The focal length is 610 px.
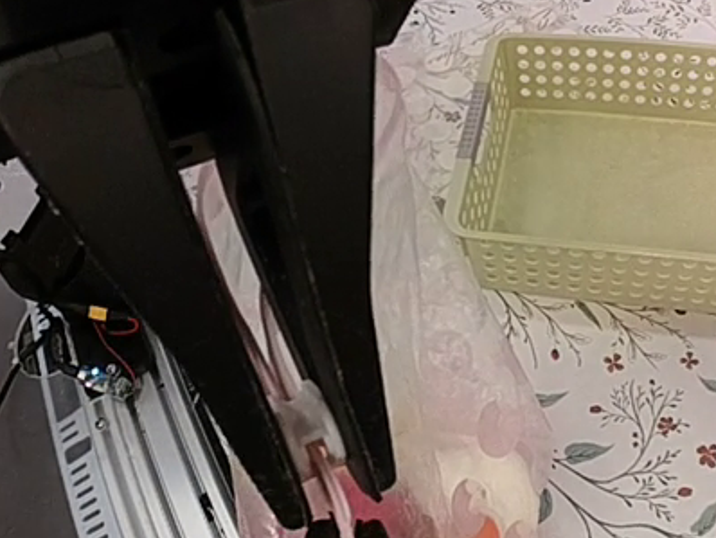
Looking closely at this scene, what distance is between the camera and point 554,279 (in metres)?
0.405

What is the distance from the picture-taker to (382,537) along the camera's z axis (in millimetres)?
86

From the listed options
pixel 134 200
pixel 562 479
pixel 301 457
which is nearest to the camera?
pixel 134 200

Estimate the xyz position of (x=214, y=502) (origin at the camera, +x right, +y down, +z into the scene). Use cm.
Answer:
(-10.1, 16.8, 40.9)

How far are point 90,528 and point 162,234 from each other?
444 mm

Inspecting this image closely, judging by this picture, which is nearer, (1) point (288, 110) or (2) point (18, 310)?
(1) point (288, 110)

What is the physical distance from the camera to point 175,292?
77 millimetres

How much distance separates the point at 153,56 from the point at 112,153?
2.2cm

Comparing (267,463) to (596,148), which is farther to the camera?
(596,148)

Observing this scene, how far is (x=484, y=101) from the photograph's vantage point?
0.441 metres

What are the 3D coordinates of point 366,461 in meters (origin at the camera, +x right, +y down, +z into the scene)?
(0.001, 0.030, 0.093)

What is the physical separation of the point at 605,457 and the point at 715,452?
7.5 cm

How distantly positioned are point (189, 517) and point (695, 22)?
2.183 ft

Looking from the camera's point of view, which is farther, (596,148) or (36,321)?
(36,321)

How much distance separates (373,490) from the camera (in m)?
0.096

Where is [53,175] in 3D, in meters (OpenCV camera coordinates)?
(-0.038, -0.011, 0.069)

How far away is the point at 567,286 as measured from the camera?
410 mm

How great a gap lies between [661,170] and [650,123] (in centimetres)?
5.4

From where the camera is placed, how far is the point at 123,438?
0.457 metres

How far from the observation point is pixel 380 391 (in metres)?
0.091

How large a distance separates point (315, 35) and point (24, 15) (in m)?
0.040

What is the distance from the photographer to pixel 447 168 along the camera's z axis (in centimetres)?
52.4

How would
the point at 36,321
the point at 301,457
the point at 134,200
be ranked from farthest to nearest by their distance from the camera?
1. the point at 36,321
2. the point at 301,457
3. the point at 134,200
